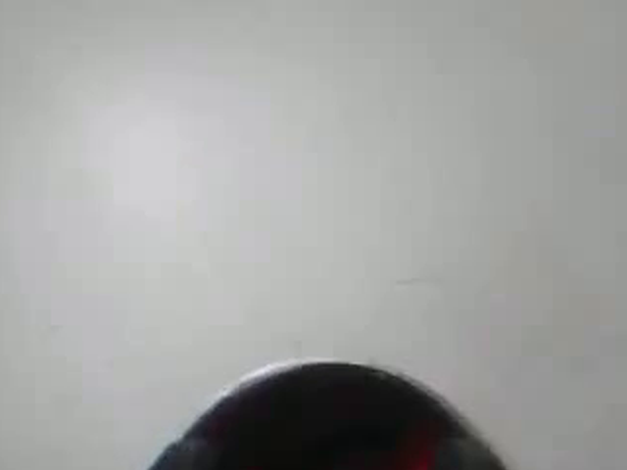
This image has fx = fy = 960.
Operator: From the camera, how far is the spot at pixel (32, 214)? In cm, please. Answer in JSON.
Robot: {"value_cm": 30.3}
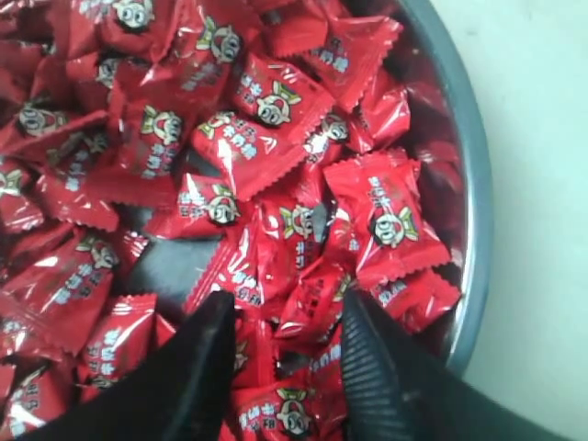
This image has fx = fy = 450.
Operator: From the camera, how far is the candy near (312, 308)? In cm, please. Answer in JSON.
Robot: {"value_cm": 14.6}
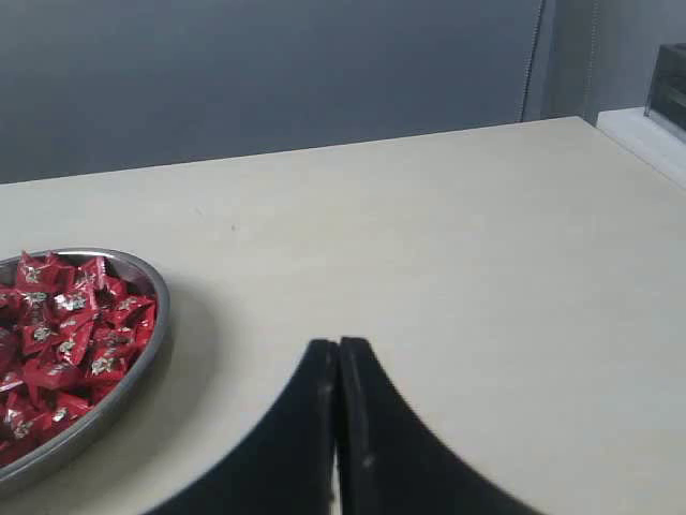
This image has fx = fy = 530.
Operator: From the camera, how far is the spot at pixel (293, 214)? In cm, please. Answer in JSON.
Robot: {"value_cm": 53.9}
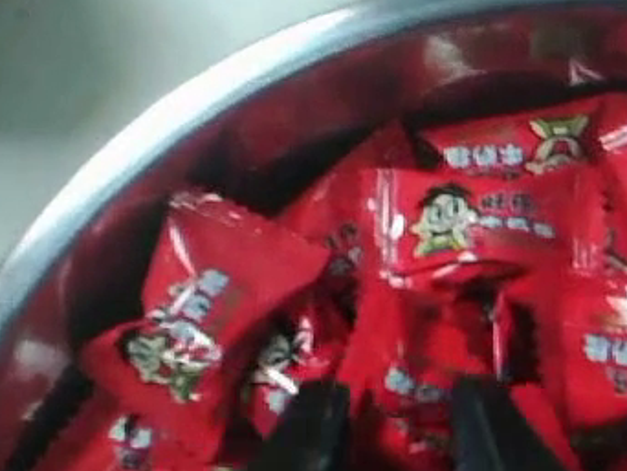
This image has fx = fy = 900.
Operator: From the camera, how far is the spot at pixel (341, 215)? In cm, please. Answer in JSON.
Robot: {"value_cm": 17.0}
